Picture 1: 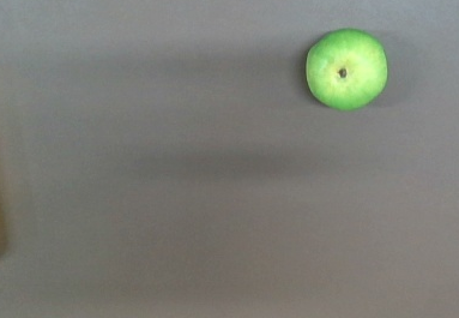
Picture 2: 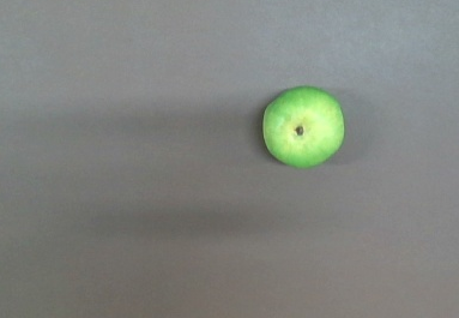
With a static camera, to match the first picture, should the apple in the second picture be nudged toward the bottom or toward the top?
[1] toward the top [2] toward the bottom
1
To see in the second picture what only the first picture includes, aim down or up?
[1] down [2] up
1
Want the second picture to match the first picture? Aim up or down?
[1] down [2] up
1
